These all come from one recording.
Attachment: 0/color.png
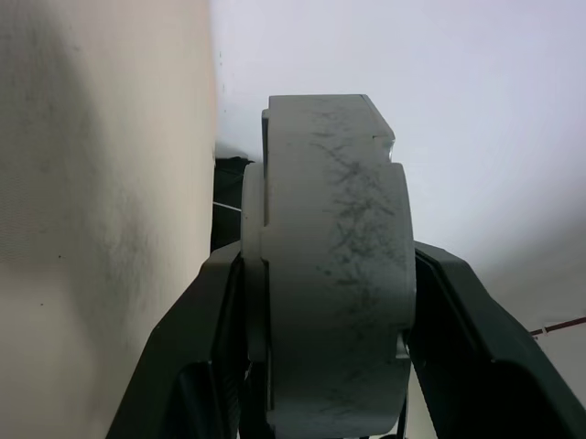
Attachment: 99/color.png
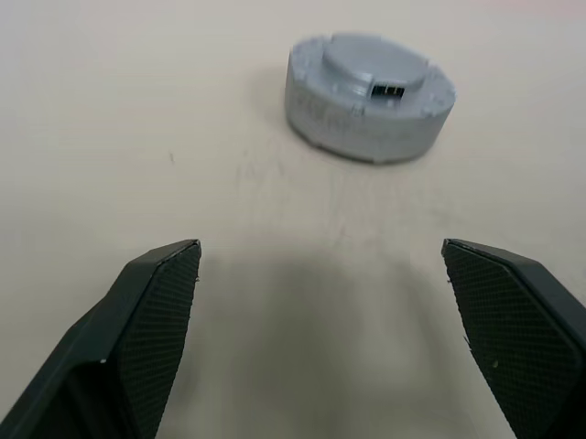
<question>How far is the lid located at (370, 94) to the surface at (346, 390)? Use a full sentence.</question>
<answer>distance from the lid located at (370, 94) to the surface at (346, 390) is roughly 4.3 in</answer>
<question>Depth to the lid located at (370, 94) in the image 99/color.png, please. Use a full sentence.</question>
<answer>The depth of the lid located at (370, 94) in the image 99/color.png is 5.7 in.</answer>
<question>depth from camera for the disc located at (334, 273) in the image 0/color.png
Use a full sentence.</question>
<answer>The depth at the disc located at (334, 273) in the image 0/color.png is 2.7 in.</answer>
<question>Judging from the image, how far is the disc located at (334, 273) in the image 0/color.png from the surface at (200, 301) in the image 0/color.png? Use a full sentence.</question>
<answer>The estimated distance from the surface at (200, 301) in the image 0/color.png to the disc located at (334, 273) in the image 0/color.png is 1.0 in.</answer>
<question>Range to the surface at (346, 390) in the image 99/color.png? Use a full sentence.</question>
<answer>The distance from the camera to the surface at (346, 390) in the image 99/color.png is 3.8 in.</answer>
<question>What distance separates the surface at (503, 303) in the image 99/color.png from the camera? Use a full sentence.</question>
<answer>In camera coordinates, the surface at (503, 303) in the image 99/color.png has a depth of 2.9 in.</answer>
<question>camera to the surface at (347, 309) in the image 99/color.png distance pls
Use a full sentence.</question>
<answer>The depth at the surface at (347, 309) in the image 99/color.png is 4.5 in.</answer>
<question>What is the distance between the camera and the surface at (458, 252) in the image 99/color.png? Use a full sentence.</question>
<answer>The camera is separated from the surface at (458, 252) in the image 99/color.png by 3.8 in.</answer>
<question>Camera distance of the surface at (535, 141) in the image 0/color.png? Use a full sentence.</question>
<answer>The estimated depth of the surface at (535, 141) in the image 0/color.png from the camera is 32.3 in.</answer>
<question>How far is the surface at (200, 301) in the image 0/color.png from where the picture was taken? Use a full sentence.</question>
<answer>The distance from the camera to the surface at (200, 301) in the image 0/color.png comes out to 2.7 in.</answer>
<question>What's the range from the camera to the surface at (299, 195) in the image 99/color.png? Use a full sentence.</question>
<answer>The surface at (299, 195) in the image 99/color.png is at a depth of 5.7 in.</answer>
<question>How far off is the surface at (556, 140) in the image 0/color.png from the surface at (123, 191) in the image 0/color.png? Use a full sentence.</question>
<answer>Between the surface at (123, 191) in the image 0/color.png and the surface at (556, 140) in the image 0/color.png, the distance is 37.2 in.</answer>
